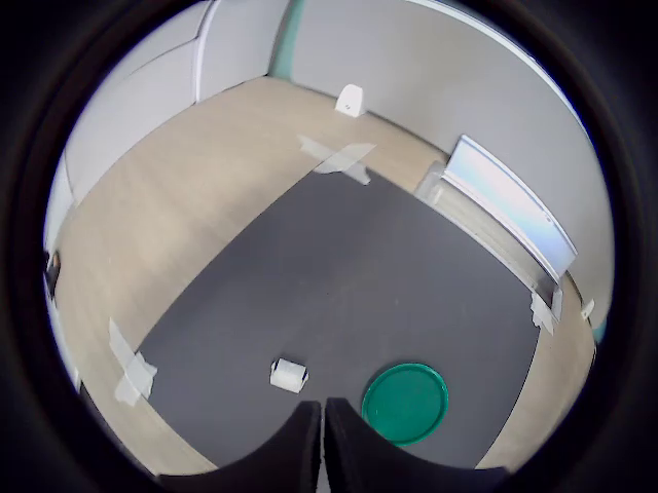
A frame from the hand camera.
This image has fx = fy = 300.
Could you check which is nearer to the camera, the dark mat at (350, 299) or the green lid at (404, 402)?
the green lid

Work out how far the white terminal at (289, 374) is from the camera's viewpoint. (in mm)
212 millimetres

how far the point at (288, 373) from the green lid at (404, 402)
(in mm)
106 millimetres

Is the point at (175, 356) nearer than 100 millimetres to the camera or not?
no

how far apart the dark mat at (350, 299) and the wooden table at (165, 206)
(in mm)
238 millimetres

Does the point at (375, 359) or the wooden table at (165, 206) sit farther from the camera?
the wooden table at (165, 206)

Q: distance between the point at (175, 356) and the white terminal at (289, 374) in mm?
108 millimetres

